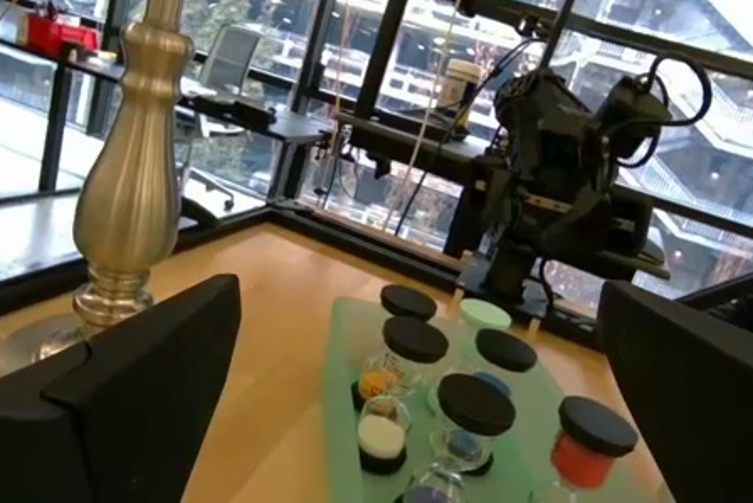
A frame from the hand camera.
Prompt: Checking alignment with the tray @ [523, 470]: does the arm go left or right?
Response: right

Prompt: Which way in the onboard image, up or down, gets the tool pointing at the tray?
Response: down

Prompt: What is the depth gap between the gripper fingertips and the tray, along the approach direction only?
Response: approx. 23.4 cm

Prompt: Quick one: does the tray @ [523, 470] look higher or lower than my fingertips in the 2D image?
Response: lower

